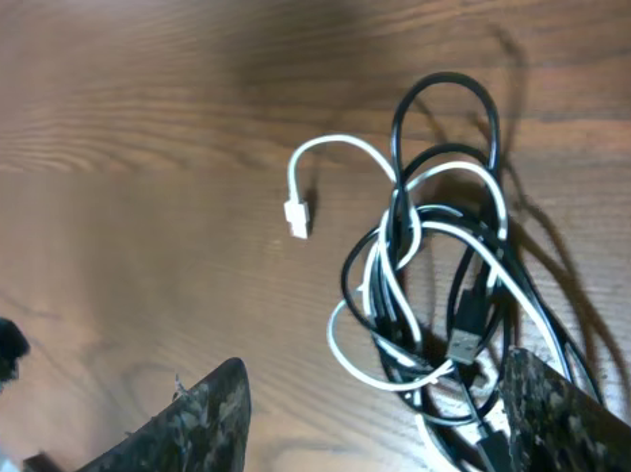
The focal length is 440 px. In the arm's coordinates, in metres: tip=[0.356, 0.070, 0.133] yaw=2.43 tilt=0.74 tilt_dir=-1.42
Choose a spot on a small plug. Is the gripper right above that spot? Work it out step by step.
Small plug: at (295, 207)
Going straight down, the gripper lands at: (534, 321)
Offset right in the image ≈ -0.148 m
Offset up in the image ≈ 0.061 m
Image right, in the arm's axes = (cos(yaw), sin(yaw)) = (cos(2.43), sin(2.43)) = (-0.757, 0.653)
Image up, in the arm's axes = (-sin(yaw), cos(yaw)) = (-0.653, -0.757)
Move = offset right * image right + offset up * image up = -0.148 * (-0.757, 0.653) + 0.061 * (-0.653, -0.757) = (0.072, -0.143) m
Target = tip + move = (0.356, 0.070) + (0.072, -0.143) = (0.428, -0.073) m
Length of the move = sqrt(0.072^2 + (-0.143)^2) = 0.160 m
Lined up (within 0.02 m)? 0.160 >= 0.02, so no
